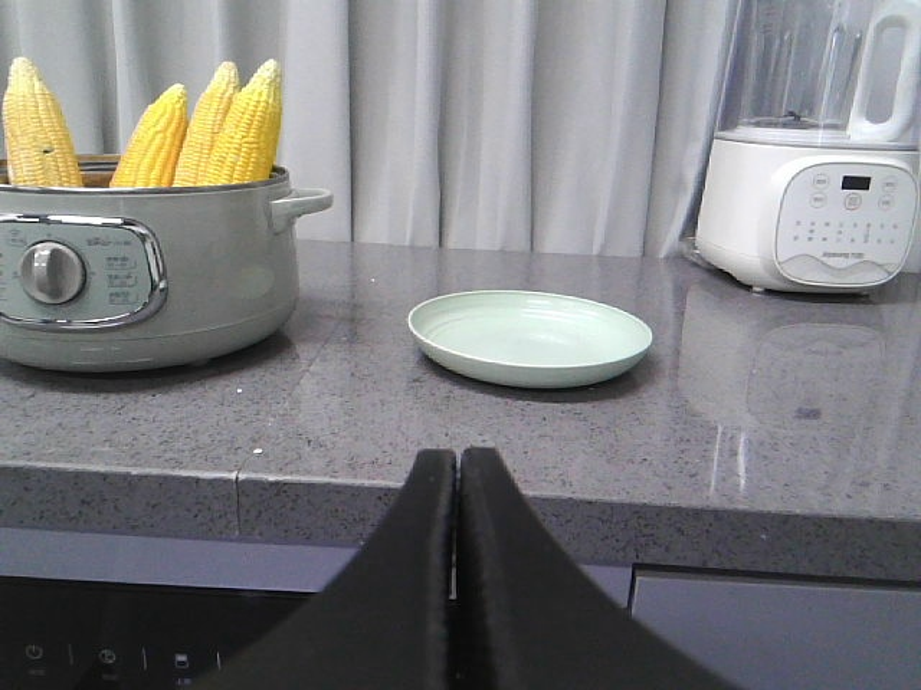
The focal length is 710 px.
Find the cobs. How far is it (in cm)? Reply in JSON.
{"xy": [216, 127], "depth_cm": 60.4}
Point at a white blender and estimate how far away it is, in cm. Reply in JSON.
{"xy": [812, 151], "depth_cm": 75.0}
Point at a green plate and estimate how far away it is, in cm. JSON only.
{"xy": [530, 337], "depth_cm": 61.3}
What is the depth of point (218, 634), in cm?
43.9
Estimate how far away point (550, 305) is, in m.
0.66
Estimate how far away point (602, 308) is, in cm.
62.6
